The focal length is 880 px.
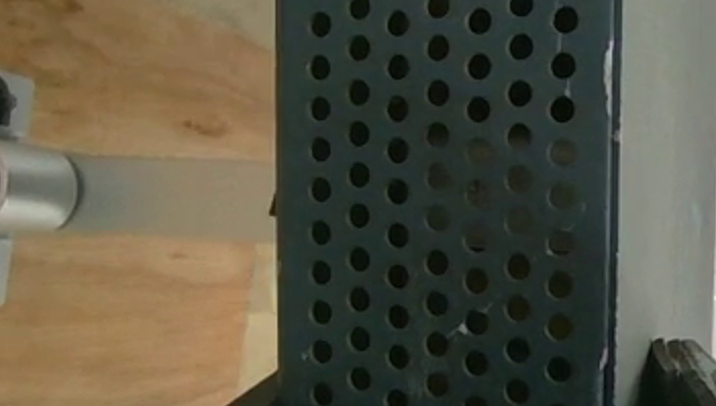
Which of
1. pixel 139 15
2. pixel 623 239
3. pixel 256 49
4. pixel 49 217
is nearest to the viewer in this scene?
pixel 623 239

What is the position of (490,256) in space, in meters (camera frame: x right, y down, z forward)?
(0.015, 0.006, 0.098)

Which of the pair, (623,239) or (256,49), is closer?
(623,239)

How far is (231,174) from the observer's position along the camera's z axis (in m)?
0.36

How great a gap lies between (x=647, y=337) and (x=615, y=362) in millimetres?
31

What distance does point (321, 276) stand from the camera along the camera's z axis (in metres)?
0.11

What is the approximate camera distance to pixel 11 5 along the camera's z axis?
1.361 feet

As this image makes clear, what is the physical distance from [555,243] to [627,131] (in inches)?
0.60

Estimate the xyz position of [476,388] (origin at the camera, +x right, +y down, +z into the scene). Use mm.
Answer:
(14, 21, 100)

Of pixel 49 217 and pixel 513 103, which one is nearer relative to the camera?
pixel 513 103

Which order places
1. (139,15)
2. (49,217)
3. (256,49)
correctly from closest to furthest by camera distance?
(49,217) → (139,15) → (256,49)

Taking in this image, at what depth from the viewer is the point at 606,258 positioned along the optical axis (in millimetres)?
92

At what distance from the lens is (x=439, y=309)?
0.10 meters

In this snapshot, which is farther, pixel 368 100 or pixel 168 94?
pixel 168 94

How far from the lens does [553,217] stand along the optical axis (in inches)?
3.72

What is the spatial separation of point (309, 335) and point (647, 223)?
1.88 inches

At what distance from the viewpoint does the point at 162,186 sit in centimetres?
36.1

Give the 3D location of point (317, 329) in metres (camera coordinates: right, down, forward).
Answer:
(-0.004, 0.015, 0.108)

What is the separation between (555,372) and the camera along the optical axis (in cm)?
9.7

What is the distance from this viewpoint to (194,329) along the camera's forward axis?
525 mm

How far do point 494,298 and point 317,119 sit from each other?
0.03 meters

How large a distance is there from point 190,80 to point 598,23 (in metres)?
0.43
